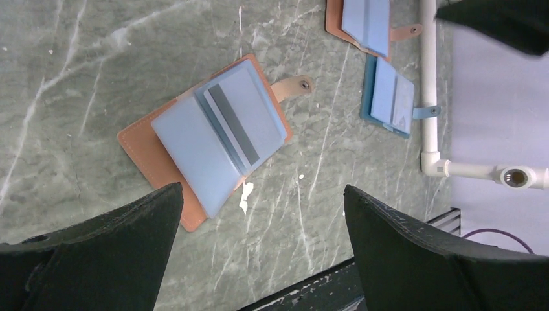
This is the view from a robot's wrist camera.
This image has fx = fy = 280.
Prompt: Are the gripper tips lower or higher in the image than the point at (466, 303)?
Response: higher

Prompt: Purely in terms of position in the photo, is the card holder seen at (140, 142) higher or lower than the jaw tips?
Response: higher

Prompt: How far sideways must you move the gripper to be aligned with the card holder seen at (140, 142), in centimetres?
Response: left 9.9

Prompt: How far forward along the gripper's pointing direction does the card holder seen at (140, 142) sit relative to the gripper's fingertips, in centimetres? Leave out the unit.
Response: 6.5

